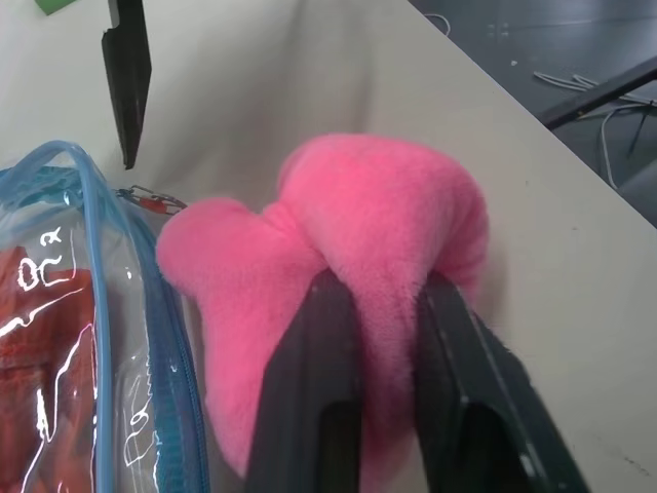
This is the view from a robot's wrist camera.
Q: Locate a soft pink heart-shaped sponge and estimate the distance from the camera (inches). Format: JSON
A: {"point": [339, 236], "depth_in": 3.2}
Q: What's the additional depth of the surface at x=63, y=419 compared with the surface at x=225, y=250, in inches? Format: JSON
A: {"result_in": 1.2}
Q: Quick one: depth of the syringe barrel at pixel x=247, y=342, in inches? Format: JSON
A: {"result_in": null}
